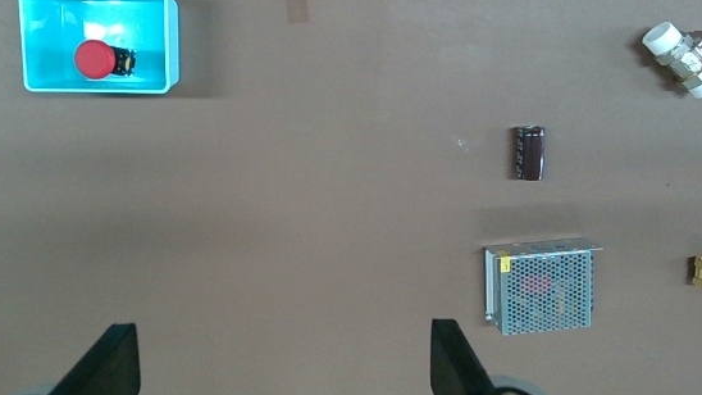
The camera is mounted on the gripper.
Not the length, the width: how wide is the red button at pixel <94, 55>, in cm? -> I'd estimate 3.9cm.
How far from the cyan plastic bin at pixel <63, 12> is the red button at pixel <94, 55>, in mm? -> approx 113mm
